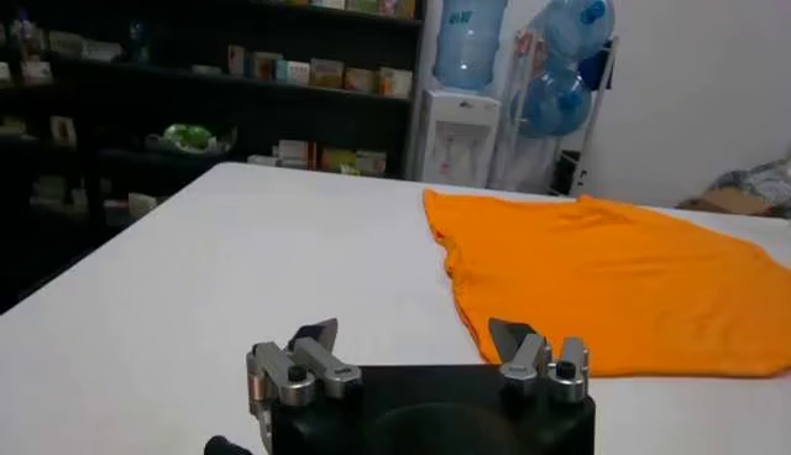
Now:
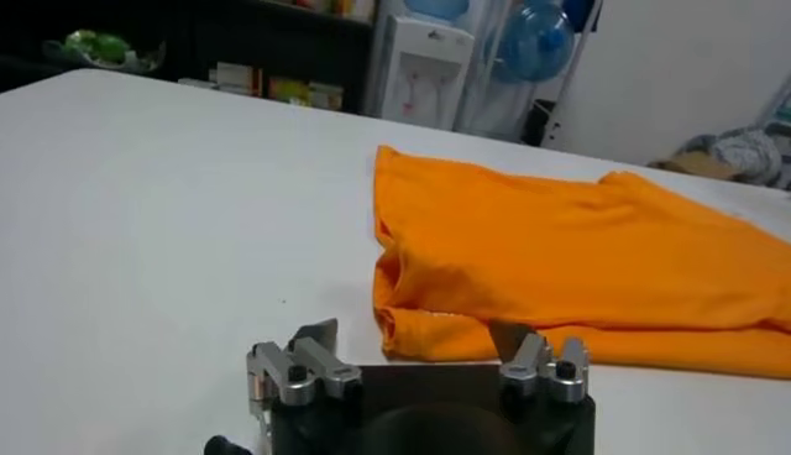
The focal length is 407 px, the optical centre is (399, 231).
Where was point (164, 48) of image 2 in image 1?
[236, 132]
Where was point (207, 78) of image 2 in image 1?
[270, 153]
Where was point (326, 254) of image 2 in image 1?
[416, 277]
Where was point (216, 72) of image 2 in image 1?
[278, 148]
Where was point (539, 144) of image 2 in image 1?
[568, 190]
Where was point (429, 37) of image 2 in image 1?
[460, 106]
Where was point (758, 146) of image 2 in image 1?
out of view
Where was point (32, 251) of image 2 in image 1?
[252, 279]
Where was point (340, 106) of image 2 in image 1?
[384, 169]
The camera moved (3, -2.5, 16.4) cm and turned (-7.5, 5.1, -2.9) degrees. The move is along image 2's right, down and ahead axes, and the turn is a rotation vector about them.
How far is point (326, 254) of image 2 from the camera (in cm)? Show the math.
In image 1: (416, 277)
Lens distortion: small
Corrected for the turn = (416, 277) rotated by (7.5, -5.1, 2.9) degrees = (379, 223)
Shift in x = 379 - 326 = 53 px
Pixels from centre = 379 - 399 = -20 px
Depth = (focal length * move right - pixels from centre * move ahead) / shift = (407 * 3 - (-20) * 16.4) / 53 = (1221 - (-328)) / 53 = 1549 / 53 = 29.2 cm
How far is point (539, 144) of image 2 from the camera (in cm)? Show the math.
In image 1: (568, 190)
Lens distortion: small
Corrected for the turn = (568, 190) rotated by (7.5, -5.1, 2.9) degrees = (533, 145)
Shift in x = 533 - 539 = -6 px, too small to triangulate
Estimated depth: about 182.8 cm
